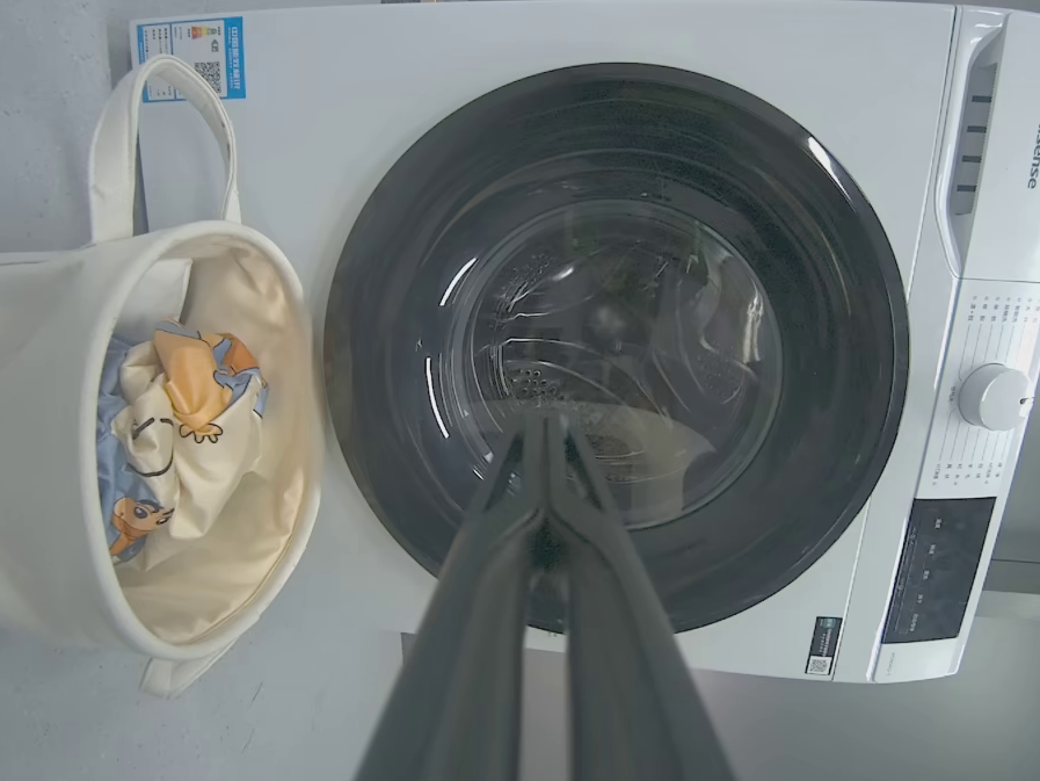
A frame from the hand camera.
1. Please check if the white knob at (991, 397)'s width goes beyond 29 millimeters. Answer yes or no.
yes
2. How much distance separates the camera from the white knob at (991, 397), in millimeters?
That's 469 millimeters.
